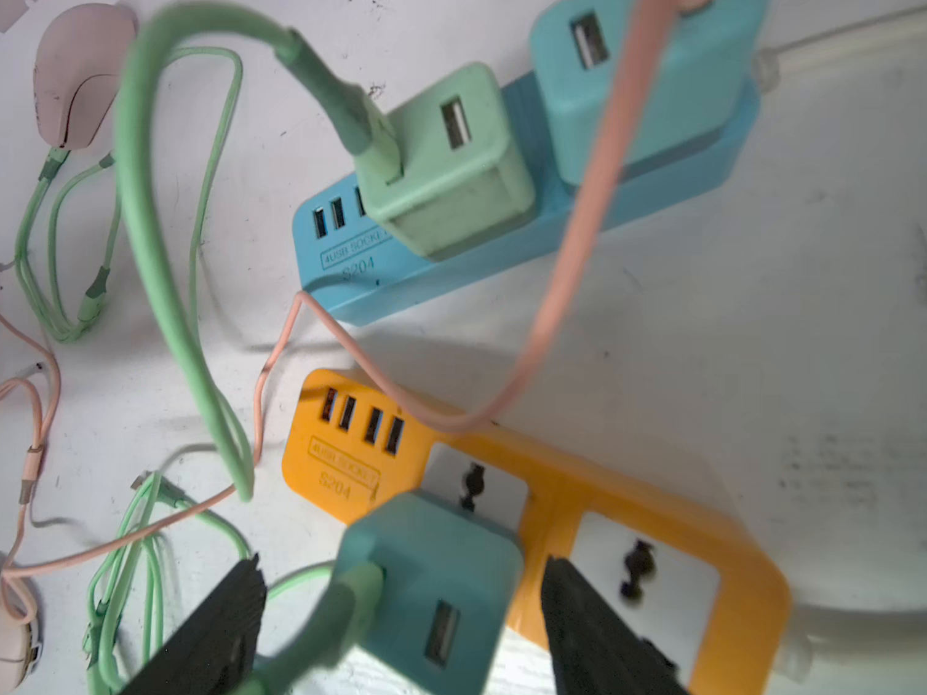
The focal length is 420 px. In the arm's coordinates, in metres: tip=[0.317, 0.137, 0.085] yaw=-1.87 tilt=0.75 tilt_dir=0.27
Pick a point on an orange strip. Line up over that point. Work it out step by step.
Orange strip: pixel (345, 466)
Spot straight below the gripper: (406, 581)
Offset right in the picture ≈ -0.047 m
Offset up in the picture ≈ 0.017 m
Picture right, in the arm's axes = (cos(yaw), sin(yaw)) = (cos(-1.87), sin(-1.87)) = (-0.295, -0.956)
Picture up, in the arm's axes = (-sin(yaw), cos(yaw)) = (0.956, -0.295)
Move = offset right × picture right + offset up × picture up = -0.047 × (-0.295, -0.956) + 0.017 × (0.956, -0.295) = (0.030, 0.040) m
Target = tip + move = (0.317, 0.137) + (0.030, 0.040) = (0.347, 0.177) m
Length of the move = √(0.030² + 0.040²) = 0.050 m
Lined up before moving (within 0.02 m)? 0.050 ≥ 0.02, so no
